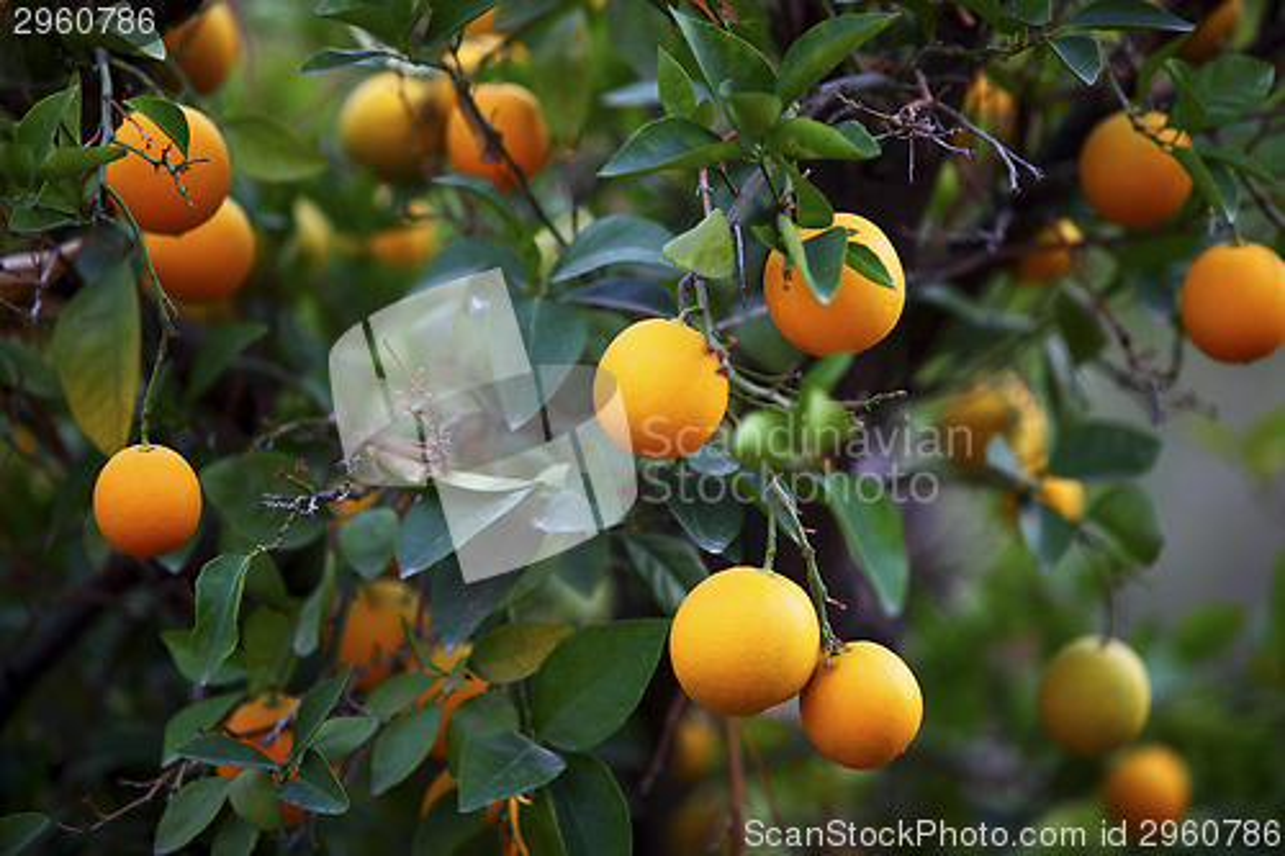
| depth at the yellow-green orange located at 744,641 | 786 mm. |
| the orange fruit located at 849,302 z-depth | 791 mm. |
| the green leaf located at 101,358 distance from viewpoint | 942 mm. |
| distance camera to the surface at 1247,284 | 971 mm. |
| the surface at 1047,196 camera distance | 1188 mm. |
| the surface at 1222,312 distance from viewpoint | 982 mm. |
